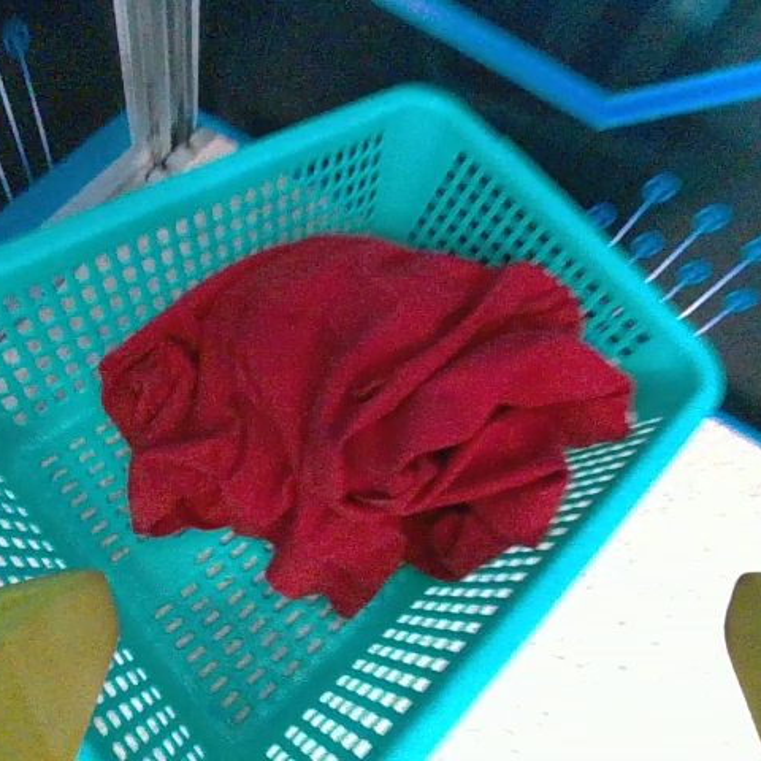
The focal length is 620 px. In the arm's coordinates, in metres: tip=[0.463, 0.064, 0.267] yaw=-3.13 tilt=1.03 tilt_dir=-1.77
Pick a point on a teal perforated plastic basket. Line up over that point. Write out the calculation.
Teal perforated plastic basket: at (221, 222)
Going straight down, the gripper lands at: (254, 691)
Offset right in the picture ~ -0.053 m
Offset up in the picture ~ 0.214 m
Picture right, in the arm's axes = (cos(yaw), sin(yaw)) = (cos(-3.13), sin(-3.13)) = (-1.000, -0.012)
Picture up, in the arm's axes = (-sin(yaw), cos(yaw)) = (0.012, -1.000)
Move = offset right * picture right + offset up * picture up = -0.053 * (-1.000, -0.012) + 0.214 * (0.012, -1.000) = (0.056, -0.213) m
New position = tip + move = (0.463, 0.064) + (0.056, -0.213) = (0.519, -0.149) m
Distance to move = sqrt(0.056**2 + (-0.213)**2) = 0.220 m
Already lined up (within 0.02 m)? 0.220 >= 0.02, so no
